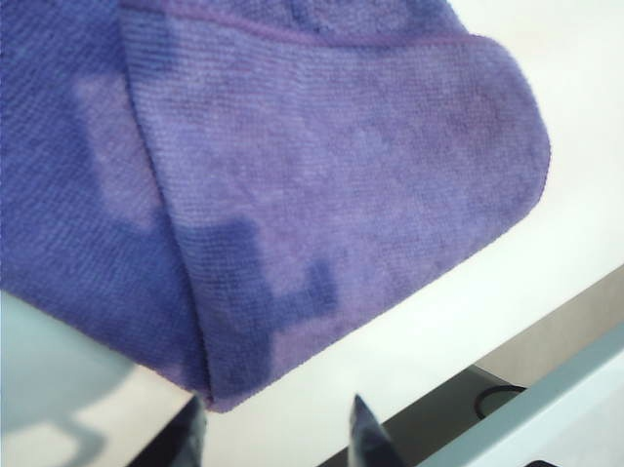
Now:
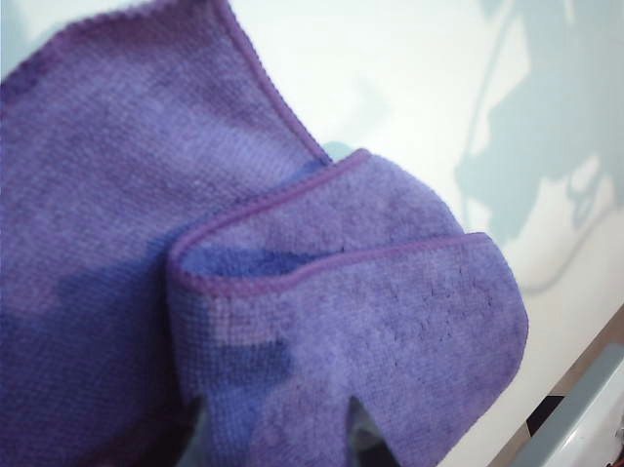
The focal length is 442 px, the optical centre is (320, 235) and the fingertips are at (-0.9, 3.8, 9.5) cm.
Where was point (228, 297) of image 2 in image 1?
[162, 13]
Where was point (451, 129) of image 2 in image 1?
out of view
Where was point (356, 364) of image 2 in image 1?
[338, 159]
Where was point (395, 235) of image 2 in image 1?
[381, 26]
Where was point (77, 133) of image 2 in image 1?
out of view
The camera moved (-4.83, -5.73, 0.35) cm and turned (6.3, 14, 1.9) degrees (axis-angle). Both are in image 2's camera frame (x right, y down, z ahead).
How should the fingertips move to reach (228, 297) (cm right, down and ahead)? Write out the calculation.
In image 1: (162, 13)
Lens distortion: small
Without the rotation = (162, 13) rotated by (-6.3, -14, -1.9) degrees = (30, 55)
Shift in y = 55 − 297 = -242 px
Pixels from centre = 55 − 235 = -180 px
Depth = (focal length × move down − pixels from centre × move ahead) ÷ shift = (442 × (-5.73) − (-180) × 0.35) ÷ (-242) = (-2532.66 − (-63)) ÷ (-242) = -2469.66 ÷ (-242) = 10.2 cm
Right of the camera = (x − centre x) × depth ÷ focal length = (228 − 320) × 10.2 ÷ 442 = -2.1 cm
Down from the camera = (y − centre y) × depth ÷ focal length = (297 − 235) × 10.2 ÷ 442 = 1.4 cm
Offset = (right, down, depth) − fingertips = (-2.1, 1.4, 10.2) − (-0.9, 3.8, 9.5) = (-1.2, -2.4, 0.7) cm
If I closed now, would that point be between the fingertips? no
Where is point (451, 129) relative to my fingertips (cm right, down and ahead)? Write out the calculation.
In image 1: out of view, so can't triangulate
Depth by eye ≈ 20.4 cm
Right of the camera = (x − centre x) × depth ÷ focal length = (451 − 320) × 20.4 ÷ 442 = 6.0 cm
Down from the camera = (y − centre y) × depth ÷ focal length = (129 − 235) × 20.4 ÷ 442 = -4.9 cm
Offset = (right, down, depth) − fingertips = (6.0, -4.9, 20.4) − (-0.9, 3.8, 9.5) = (6.9, -8.7, 10.9) cm
If I closed now, would that point be between the fingertips? no
